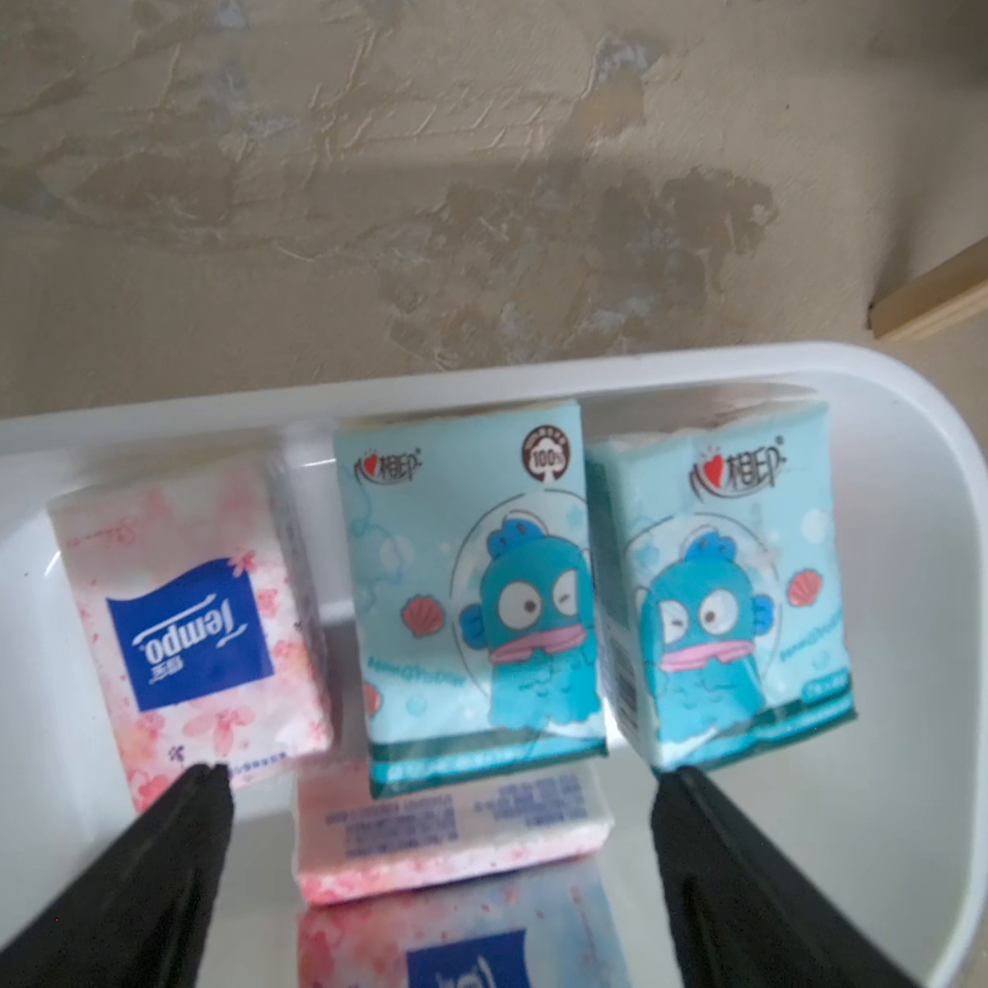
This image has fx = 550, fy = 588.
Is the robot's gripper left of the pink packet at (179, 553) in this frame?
No.
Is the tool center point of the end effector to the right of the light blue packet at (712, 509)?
No.
